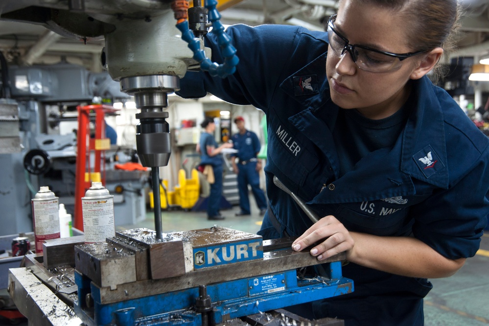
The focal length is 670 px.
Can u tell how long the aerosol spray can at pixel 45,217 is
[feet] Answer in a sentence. I'd guess 0.7 feet.
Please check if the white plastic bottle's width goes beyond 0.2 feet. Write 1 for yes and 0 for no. 0
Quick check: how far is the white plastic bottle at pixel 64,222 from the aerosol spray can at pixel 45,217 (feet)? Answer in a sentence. It's about 0.8 feet.
